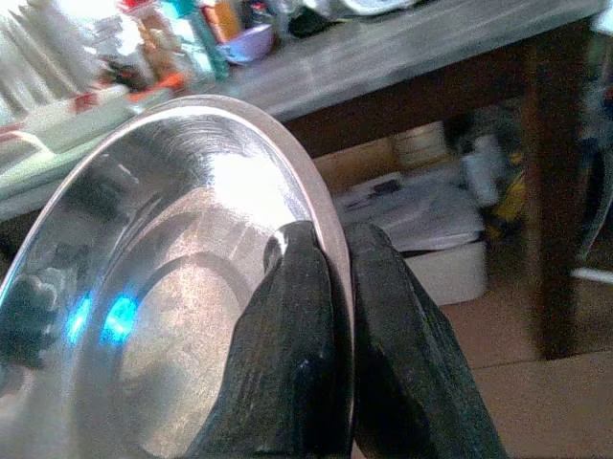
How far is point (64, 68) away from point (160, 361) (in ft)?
4.272

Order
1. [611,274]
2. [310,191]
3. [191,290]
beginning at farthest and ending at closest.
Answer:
[611,274] > [191,290] > [310,191]

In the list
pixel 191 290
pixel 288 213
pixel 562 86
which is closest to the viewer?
pixel 288 213

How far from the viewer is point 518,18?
0.441 metres

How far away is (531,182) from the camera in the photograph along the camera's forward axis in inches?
23.18

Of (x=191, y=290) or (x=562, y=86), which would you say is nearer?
(x=191, y=290)

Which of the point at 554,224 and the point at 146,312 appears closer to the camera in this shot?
the point at 146,312

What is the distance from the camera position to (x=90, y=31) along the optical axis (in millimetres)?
1052

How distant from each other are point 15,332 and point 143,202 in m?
0.077

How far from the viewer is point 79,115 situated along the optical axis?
752mm

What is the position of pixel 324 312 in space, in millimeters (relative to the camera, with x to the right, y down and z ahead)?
(3, 14, 64)

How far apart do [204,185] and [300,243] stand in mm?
89

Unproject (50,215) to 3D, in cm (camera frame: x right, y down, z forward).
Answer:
(-11.1, -0.4, 16.7)

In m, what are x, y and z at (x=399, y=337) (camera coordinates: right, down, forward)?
(0.015, 0.018, 0.061)

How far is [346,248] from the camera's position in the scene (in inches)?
3.21

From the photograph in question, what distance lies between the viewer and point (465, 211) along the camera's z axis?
90.0cm

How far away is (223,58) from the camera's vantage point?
901mm

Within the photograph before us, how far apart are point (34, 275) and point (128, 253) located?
39 mm

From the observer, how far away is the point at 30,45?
1088 mm

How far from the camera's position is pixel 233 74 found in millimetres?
910

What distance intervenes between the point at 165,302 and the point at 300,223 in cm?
9.6

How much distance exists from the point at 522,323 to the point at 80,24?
1.411 metres
